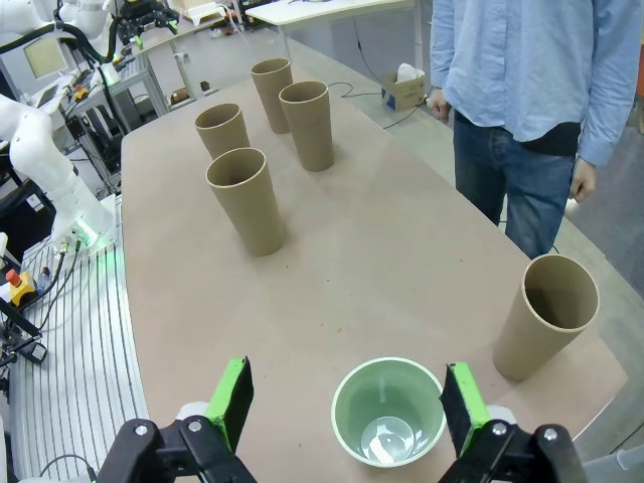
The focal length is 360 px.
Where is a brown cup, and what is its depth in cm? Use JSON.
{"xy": [256, 198], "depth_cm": 47.9}
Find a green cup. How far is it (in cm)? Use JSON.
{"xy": [387, 415], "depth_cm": 36.8}
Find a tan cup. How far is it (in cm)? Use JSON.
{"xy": [555, 304], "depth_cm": 33.9}
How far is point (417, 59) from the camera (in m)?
2.297
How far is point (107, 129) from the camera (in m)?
2.274
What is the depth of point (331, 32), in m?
3.531
